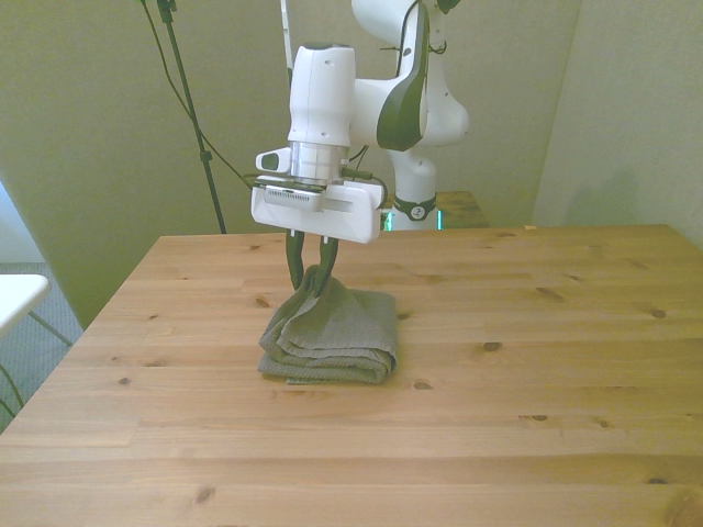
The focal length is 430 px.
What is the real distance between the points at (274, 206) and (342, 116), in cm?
16.4
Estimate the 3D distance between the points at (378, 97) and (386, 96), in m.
0.01
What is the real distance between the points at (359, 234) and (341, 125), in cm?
14.6
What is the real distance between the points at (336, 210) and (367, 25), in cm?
35.3
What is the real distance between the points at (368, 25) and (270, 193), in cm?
34.1
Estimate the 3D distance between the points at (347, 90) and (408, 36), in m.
0.18
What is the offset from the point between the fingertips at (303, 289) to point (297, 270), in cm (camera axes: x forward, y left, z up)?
-1.3, 0.9, 2.9
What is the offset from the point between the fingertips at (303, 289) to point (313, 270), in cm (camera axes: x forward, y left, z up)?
-2.8, -1.8, 2.9
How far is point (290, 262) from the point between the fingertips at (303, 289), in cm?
4.7
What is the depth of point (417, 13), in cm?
66.1
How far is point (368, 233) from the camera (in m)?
0.58
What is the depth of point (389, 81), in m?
0.62
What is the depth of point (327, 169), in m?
0.57
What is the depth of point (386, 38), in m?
0.72
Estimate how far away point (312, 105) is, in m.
0.55
